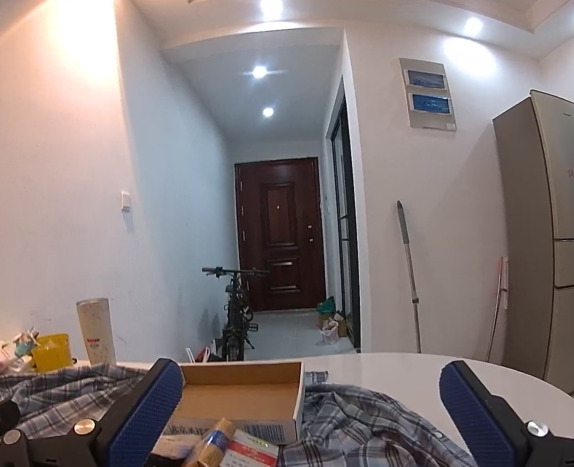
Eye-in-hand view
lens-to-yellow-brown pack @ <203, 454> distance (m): 0.2
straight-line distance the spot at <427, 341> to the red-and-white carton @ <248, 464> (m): 1.6
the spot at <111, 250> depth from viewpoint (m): 1.3
